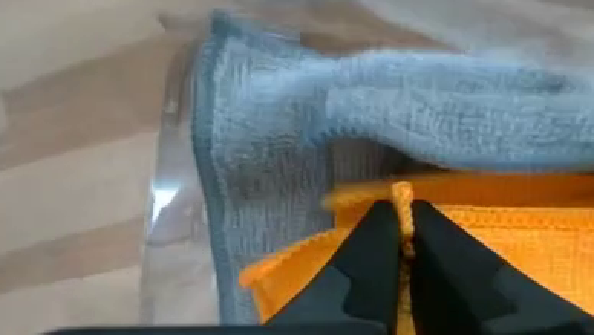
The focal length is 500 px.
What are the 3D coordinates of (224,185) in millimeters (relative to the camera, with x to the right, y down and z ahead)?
(-21, 5, 151)

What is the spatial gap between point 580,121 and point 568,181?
1.5 centimetres

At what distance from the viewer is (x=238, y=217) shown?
158mm

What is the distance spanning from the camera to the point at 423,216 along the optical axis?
9.4 cm

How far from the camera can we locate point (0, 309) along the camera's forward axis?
20.2 centimetres

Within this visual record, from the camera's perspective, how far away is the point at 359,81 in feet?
0.42

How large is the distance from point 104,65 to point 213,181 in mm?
59

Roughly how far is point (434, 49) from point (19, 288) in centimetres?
17.3

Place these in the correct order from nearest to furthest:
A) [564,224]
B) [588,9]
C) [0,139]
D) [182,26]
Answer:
[564,224] < [588,9] < [182,26] < [0,139]

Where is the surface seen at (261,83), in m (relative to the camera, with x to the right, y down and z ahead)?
(-0.010, -0.024, 0.139)

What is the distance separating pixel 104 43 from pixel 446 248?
0.14 metres

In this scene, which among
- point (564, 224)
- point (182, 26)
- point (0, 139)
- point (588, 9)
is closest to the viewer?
point (564, 224)

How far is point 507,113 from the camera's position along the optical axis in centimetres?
11.6

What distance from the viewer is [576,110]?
11.2cm

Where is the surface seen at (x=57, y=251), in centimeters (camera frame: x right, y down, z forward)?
(-8.5, 3.0, 19.1)

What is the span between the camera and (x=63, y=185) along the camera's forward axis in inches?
7.28

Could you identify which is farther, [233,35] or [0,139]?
[0,139]

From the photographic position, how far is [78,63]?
0.570 ft

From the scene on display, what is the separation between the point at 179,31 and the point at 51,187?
74 mm

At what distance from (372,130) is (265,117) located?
0.03m

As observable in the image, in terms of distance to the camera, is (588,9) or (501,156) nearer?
(501,156)

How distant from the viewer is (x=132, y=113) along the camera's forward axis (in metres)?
0.17
